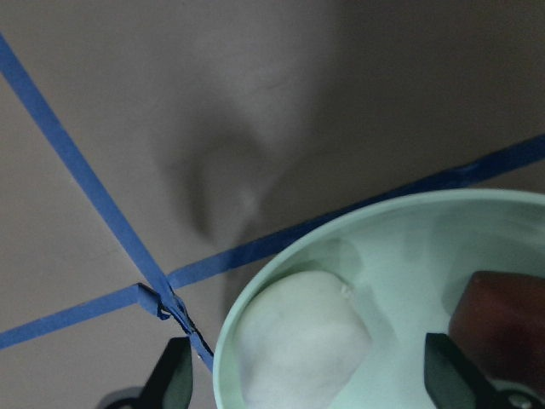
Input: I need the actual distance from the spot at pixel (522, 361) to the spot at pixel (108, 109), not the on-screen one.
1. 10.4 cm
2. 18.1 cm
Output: 2
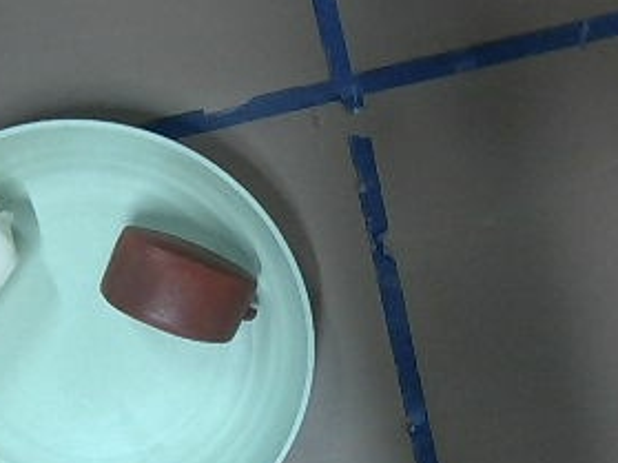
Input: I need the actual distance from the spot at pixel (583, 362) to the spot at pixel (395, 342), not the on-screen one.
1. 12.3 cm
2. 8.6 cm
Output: 2
